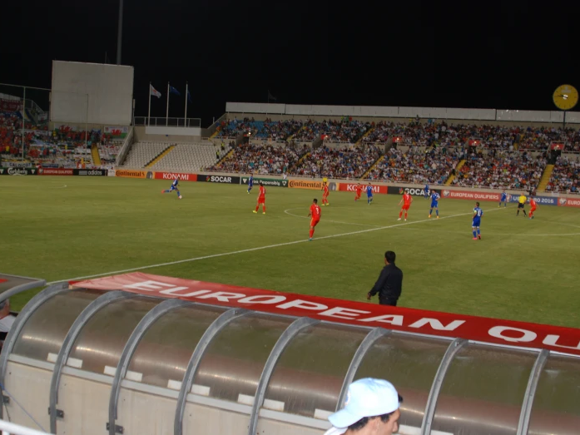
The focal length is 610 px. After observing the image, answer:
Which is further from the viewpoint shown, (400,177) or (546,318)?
(400,177)

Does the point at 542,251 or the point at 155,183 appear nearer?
the point at 542,251

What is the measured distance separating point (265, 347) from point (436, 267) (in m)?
14.7

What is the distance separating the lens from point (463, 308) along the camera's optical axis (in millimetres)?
13809

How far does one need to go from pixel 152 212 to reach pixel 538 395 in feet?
92.3

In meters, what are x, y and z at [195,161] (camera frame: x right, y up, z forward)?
(-11.92, 7.00, 76.31)

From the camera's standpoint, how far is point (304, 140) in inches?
3109

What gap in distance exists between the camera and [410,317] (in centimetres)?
1070

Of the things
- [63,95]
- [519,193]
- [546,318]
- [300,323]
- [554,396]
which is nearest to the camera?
[554,396]

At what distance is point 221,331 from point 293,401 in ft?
3.15

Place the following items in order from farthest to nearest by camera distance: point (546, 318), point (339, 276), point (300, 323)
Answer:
point (339, 276) → point (546, 318) → point (300, 323)

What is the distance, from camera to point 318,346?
16.8 feet

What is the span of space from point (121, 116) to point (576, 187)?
53.8m

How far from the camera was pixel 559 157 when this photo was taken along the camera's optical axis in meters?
66.3

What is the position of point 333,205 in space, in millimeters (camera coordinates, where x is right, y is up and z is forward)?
(2990, 863, 42180)

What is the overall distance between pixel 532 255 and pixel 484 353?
18987 mm

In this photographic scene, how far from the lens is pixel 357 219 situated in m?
32.5

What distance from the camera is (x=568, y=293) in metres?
16.0

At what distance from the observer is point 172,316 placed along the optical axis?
5.71m

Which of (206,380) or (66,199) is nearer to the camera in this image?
(206,380)

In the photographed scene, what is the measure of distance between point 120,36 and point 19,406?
7581 centimetres

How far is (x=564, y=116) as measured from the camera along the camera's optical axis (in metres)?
67.8

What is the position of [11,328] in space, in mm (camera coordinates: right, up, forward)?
(-2715, -1078, 5886)
